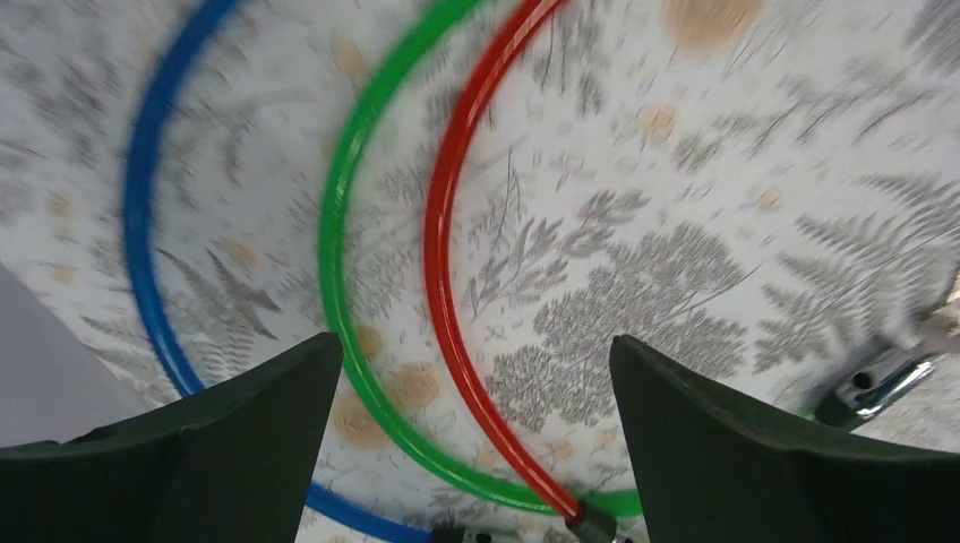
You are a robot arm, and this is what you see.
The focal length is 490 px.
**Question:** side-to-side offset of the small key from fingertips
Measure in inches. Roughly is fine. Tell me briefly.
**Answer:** That's 8 inches right.

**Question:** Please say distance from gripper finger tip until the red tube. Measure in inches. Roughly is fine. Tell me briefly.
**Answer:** Around 4 inches, I'd say.

